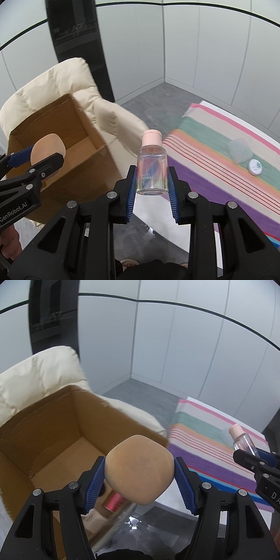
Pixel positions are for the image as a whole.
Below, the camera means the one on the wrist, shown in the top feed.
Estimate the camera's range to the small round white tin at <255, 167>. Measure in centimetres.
29.7
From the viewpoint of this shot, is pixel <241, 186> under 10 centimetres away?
no
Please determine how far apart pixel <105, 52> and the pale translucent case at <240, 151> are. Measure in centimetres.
112.5
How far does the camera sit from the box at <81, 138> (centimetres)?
52.4
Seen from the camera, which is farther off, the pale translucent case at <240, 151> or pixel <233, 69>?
pixel <233, 69>
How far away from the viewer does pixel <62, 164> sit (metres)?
0.141
